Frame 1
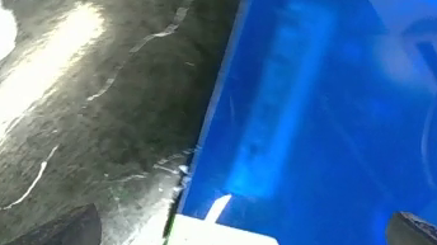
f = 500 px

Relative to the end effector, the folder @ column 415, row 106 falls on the right.
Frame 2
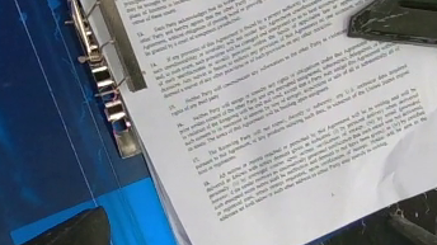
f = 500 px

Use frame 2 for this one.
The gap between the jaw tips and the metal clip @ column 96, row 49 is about twenty-one centimetres.
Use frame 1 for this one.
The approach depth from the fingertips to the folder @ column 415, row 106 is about twelve centimetres.
